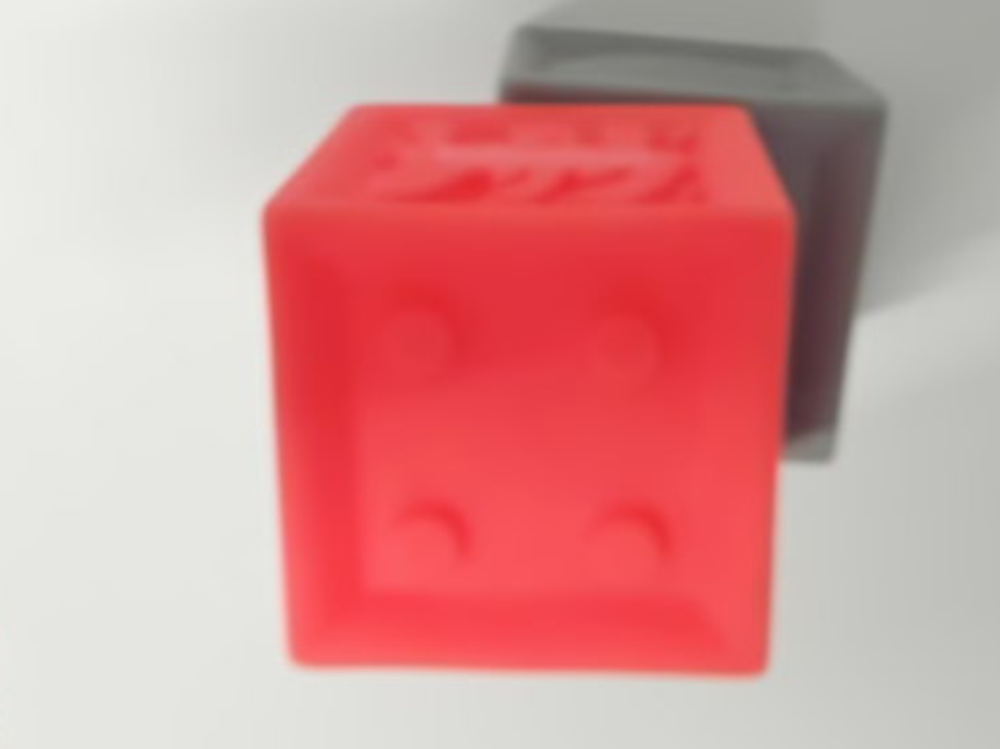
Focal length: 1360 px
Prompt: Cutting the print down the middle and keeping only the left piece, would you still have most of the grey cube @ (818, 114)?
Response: No.

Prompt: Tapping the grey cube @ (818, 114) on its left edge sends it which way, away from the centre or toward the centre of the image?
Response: Away from the centre.

